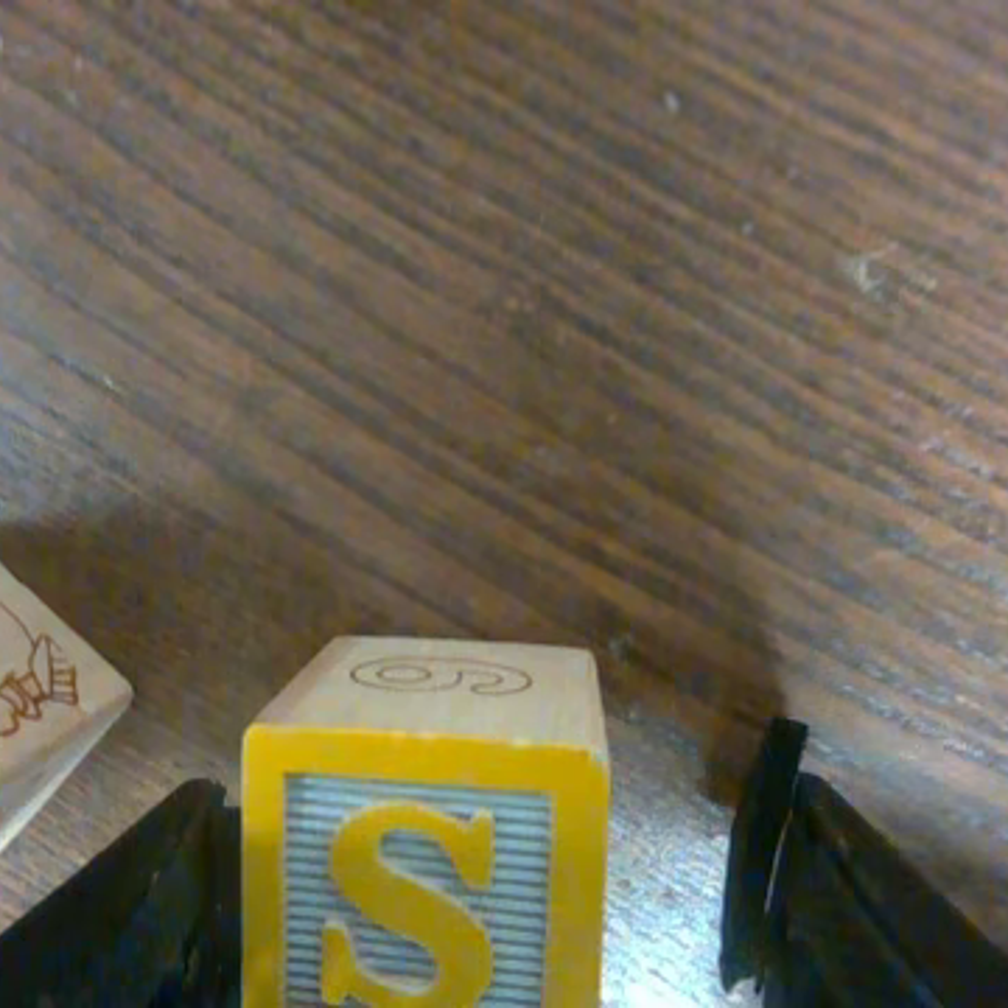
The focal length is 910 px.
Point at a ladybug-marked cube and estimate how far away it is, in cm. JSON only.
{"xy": [424, 796], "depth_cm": 7.6}
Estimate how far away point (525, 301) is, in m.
0.101
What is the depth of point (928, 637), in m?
0.101
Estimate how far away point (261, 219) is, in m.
0.105
